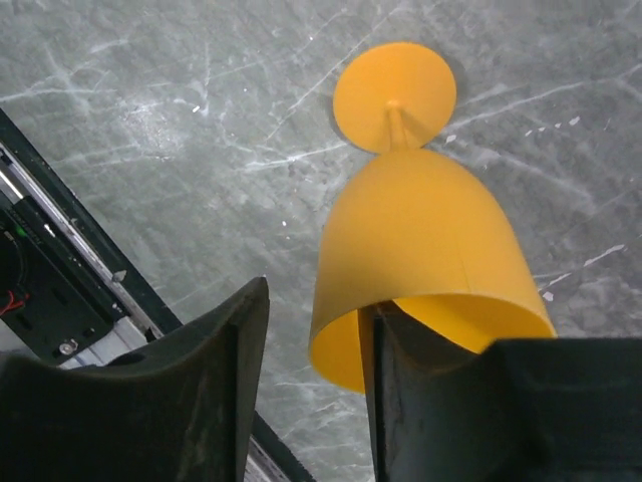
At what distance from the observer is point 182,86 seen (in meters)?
0.26

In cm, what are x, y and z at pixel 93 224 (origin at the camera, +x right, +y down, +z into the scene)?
(-18.0, -1.0, 29.9)

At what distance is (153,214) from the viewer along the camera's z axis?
289mm

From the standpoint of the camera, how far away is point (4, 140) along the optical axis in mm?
281

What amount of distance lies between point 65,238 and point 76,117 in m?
0.09

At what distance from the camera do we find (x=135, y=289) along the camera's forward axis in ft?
1.04

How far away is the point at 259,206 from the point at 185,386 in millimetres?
229

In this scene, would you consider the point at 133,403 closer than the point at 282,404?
Yes

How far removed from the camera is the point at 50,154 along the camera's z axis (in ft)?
0.92

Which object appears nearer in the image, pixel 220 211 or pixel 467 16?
pixel 467 16

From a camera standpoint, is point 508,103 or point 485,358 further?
point 508,103

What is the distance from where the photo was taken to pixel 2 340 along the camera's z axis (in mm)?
320

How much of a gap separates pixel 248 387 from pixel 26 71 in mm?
283

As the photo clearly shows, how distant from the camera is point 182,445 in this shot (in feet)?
0.21

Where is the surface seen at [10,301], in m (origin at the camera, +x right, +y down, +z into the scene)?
(-0.242, 0.048, 0.297)

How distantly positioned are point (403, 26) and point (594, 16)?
11.8 centimetres

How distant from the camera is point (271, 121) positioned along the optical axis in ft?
0.88

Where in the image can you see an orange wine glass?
(421, 242)
